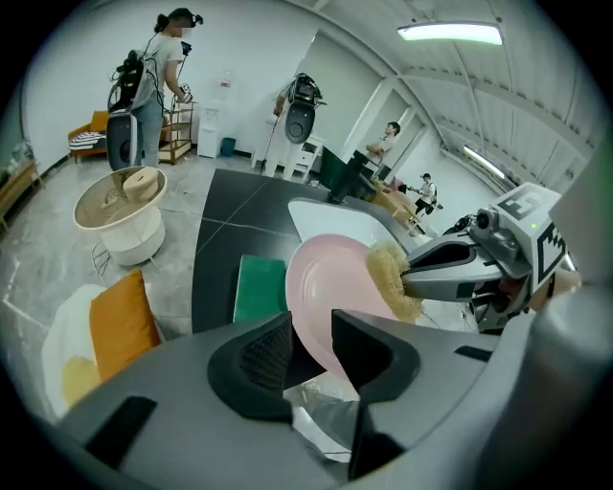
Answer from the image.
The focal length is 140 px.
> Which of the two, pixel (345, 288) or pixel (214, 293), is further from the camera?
pixel (345, 288)
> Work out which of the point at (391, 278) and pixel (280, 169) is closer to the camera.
the point at (391, 278)
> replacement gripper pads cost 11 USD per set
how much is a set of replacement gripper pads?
11 USD
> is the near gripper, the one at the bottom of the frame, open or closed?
It's open, with a gap between the jaws.
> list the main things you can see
plate, loofah-like scrubber, green flat item, cushion, chairs, people, grippers
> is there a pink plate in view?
yes
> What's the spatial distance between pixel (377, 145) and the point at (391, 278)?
around 92.7 inches
